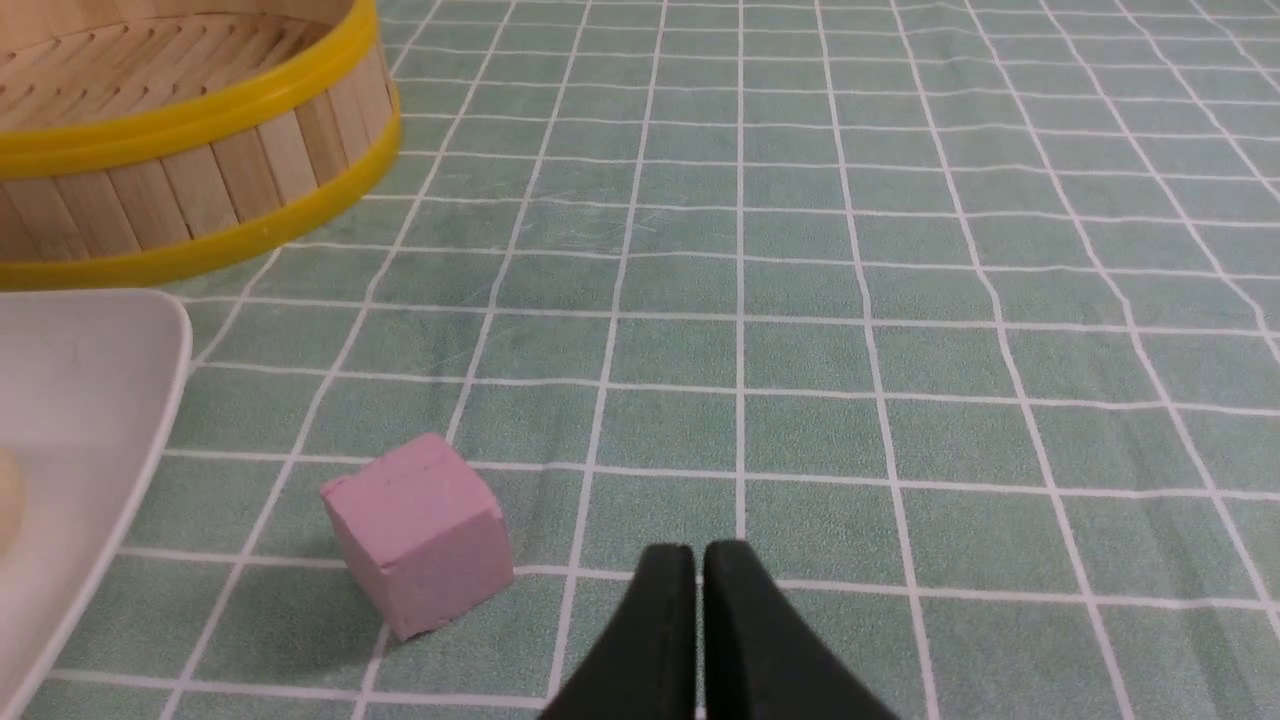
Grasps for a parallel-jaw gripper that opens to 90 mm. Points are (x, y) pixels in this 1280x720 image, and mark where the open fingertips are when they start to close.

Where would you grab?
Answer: [[331, 616], [513, 508]]

